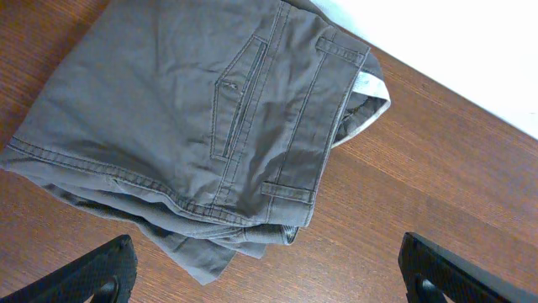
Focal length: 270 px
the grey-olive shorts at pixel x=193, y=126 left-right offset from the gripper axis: Left by 7.0cm.
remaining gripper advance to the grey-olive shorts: 16.6cm.
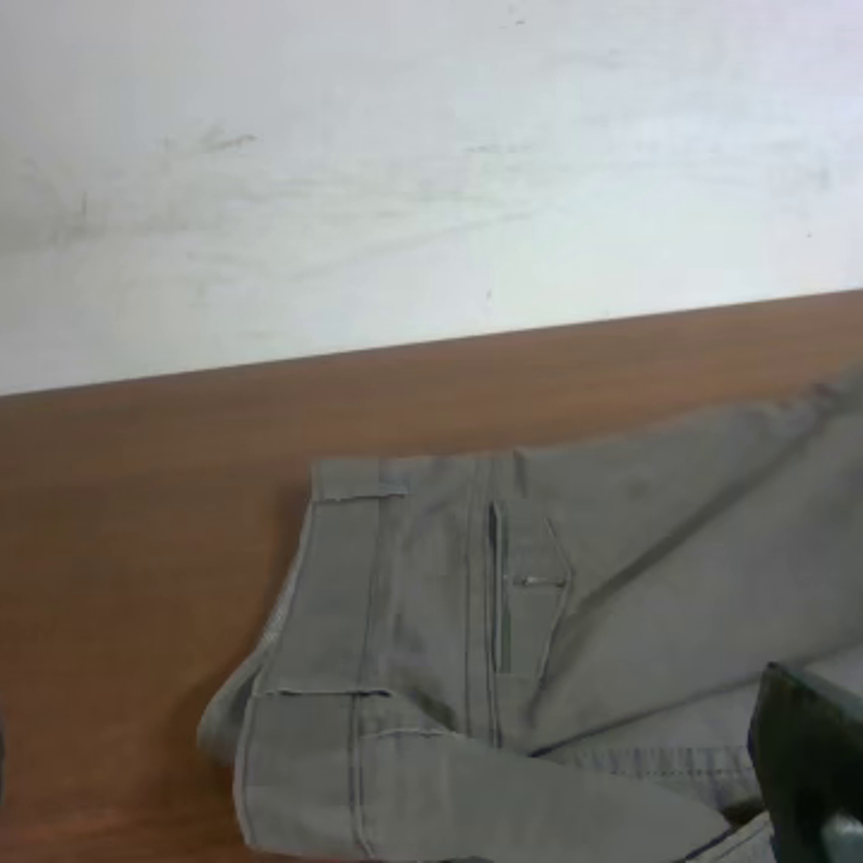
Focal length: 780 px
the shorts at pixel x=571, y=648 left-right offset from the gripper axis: Right by 8.1cm.
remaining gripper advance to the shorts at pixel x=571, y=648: 18.9cm.
